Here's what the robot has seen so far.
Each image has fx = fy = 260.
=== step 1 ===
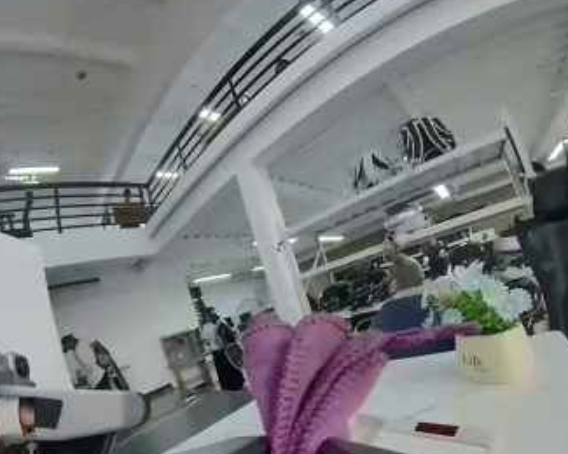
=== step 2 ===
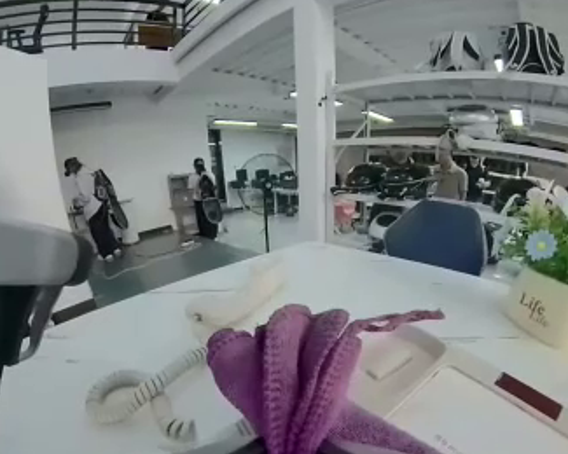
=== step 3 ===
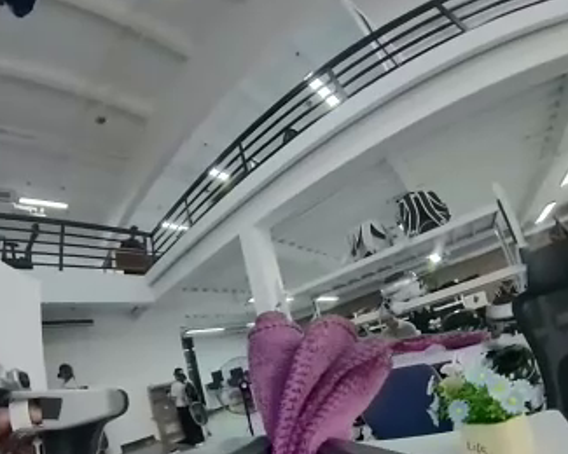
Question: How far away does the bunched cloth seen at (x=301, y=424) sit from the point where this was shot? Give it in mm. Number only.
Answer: 75

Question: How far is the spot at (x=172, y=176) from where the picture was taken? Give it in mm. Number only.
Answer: 6370

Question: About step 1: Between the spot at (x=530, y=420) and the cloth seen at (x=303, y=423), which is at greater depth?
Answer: spot at (x=530, y=420)

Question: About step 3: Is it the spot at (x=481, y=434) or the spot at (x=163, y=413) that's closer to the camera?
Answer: spot at (x=481, y=434)

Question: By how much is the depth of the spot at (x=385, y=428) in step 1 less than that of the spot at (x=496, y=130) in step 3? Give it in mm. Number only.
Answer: 2199

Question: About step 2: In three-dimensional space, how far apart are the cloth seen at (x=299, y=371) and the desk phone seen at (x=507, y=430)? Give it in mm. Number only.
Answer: 109

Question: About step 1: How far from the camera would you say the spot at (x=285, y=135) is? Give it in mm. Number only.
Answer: 2424

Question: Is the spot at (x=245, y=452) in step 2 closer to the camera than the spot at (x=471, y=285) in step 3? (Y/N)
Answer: Y

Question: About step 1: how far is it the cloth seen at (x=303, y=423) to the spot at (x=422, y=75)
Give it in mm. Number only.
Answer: 2959

